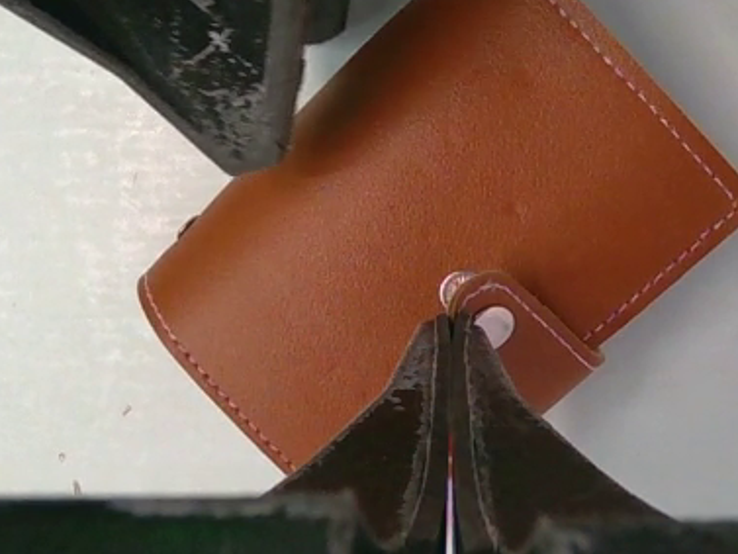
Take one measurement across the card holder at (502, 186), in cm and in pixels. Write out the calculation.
True size ≈ 10.2 cm
Edge pixels: (250, 433), (631, 57)
Size in pixels = sqrt((631 - 250)^2 + (433 - 57)^2) = 535 px
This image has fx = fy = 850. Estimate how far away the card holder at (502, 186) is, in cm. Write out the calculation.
Depth = focal length * true size / size in pixels = 850 * 10.2 / 535 = 16.2 cm
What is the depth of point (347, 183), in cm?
15.9
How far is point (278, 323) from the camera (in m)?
0.16
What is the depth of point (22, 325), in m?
0.20
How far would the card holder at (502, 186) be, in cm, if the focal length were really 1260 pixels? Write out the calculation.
Depth = focal length * true size / size in pixels = 1260 * 10.2 / 535 = 24.0 cm
